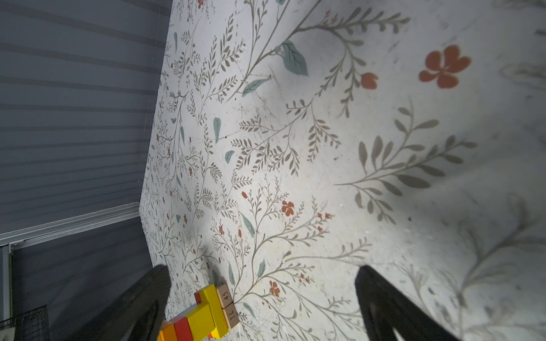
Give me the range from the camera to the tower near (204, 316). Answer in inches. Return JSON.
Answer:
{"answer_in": 10.0}
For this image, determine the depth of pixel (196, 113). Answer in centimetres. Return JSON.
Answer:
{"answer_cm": 28.0}
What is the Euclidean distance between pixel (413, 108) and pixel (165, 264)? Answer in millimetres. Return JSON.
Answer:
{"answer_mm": 651}
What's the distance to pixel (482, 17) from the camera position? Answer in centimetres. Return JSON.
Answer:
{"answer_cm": 7.7}
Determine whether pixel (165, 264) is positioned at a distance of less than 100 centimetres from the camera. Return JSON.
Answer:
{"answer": true}
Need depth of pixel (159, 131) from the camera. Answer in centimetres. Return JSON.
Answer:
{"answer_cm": 42.7}
